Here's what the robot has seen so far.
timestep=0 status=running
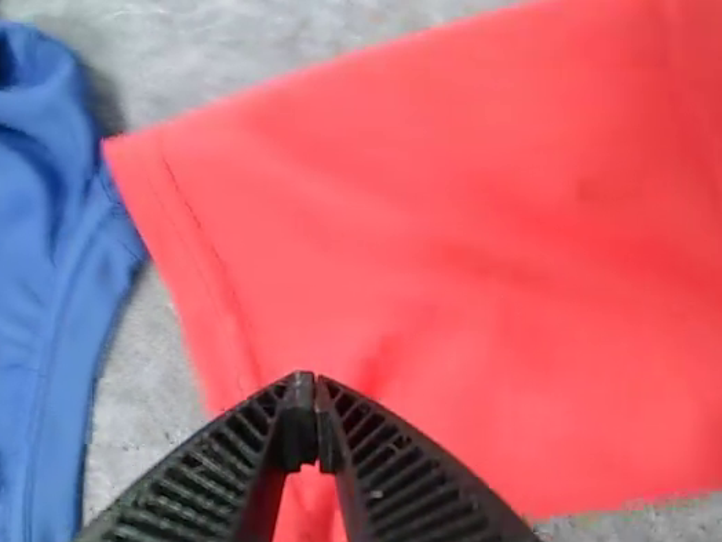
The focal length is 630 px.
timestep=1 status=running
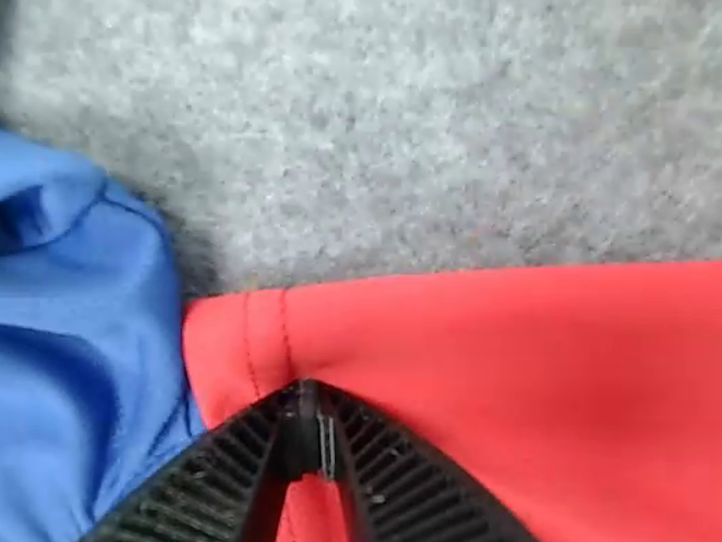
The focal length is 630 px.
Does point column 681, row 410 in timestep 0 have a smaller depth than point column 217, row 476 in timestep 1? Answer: No
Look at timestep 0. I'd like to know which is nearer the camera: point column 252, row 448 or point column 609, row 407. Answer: Point column 252, row 448
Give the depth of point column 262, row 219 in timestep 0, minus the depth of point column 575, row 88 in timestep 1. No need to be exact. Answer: 9 centimeters
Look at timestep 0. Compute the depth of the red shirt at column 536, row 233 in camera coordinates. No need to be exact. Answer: 19 centimeters
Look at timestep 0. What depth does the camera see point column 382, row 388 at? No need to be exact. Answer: 20 centimeters
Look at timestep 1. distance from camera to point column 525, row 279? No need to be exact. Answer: 11 centimeters
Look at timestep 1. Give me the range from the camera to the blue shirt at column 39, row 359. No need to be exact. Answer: 11 centimeters
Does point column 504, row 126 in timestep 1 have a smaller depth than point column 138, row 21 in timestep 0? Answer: Yes
